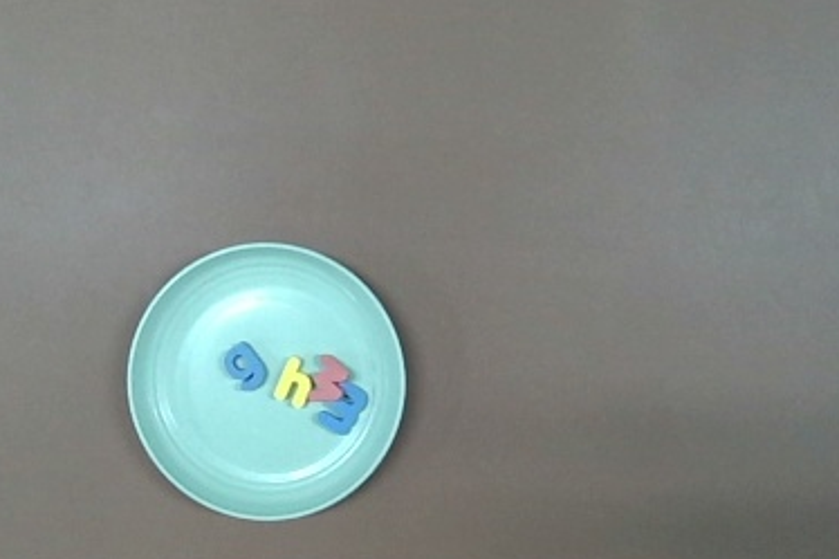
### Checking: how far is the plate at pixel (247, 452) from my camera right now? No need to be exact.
65 cm

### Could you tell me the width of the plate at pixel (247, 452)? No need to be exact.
20 cm

